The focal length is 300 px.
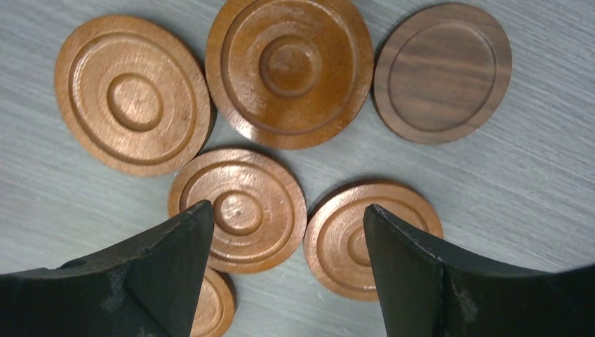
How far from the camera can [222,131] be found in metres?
0.225

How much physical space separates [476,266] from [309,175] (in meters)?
0.168

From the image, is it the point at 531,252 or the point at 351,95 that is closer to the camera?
the point at 351,95

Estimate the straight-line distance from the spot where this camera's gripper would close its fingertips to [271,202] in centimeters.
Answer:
8.6

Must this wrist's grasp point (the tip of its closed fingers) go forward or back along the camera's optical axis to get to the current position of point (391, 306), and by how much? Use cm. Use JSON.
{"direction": "back", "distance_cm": 4.1}

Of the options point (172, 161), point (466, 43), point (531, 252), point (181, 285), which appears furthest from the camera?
point (531, 252)

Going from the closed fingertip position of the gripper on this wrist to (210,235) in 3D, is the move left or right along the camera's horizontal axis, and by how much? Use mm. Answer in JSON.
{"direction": "left", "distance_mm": 37}

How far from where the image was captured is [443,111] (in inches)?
8.12

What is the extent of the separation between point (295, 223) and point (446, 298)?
17.2 cm

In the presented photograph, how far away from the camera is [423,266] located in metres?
0.081

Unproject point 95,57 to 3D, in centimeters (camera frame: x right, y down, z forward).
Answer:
(-13.3, -7.7, 20.0)

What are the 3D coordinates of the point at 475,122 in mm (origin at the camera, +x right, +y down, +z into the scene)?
(124, -34, 207)

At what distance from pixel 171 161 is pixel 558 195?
29.4 centimetres

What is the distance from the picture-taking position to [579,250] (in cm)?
24.6

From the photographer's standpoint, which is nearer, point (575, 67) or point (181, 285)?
point (181, 285)

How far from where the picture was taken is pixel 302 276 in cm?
26.8

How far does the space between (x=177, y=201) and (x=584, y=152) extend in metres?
0.303

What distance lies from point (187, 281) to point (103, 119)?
16.1 centimetres

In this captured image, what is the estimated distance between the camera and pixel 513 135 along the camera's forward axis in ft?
0.706

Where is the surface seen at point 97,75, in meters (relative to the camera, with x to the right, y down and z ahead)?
(-0.134, -0.066, 0.205)

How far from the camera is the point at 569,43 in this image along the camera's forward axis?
19.3cm

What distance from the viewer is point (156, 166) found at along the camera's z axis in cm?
22.5

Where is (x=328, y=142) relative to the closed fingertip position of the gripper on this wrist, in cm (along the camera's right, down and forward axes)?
(2.9, -4.0, 7.4)

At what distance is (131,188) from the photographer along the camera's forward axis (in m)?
0.243

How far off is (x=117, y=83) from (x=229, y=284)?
0.182 m

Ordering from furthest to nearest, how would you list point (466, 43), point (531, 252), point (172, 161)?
point (531, 252), point (172, 161), point (466, 43)

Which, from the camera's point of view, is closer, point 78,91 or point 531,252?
point 78,91
